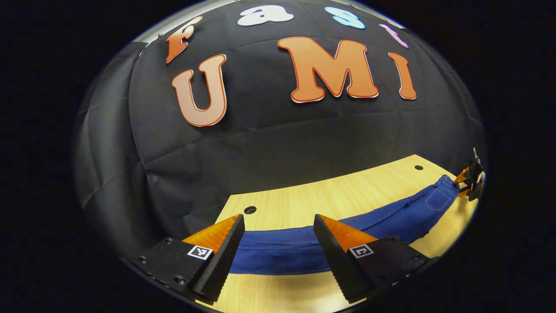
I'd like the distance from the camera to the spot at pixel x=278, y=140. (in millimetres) 553 mm
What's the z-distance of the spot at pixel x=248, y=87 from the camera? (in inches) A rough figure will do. 17 in
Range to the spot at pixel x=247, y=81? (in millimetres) 423 mm
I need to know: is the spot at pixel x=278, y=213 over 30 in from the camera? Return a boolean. false
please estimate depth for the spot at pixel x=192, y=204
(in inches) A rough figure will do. 26 in
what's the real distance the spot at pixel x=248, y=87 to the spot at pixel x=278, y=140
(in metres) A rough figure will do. 0.26 m
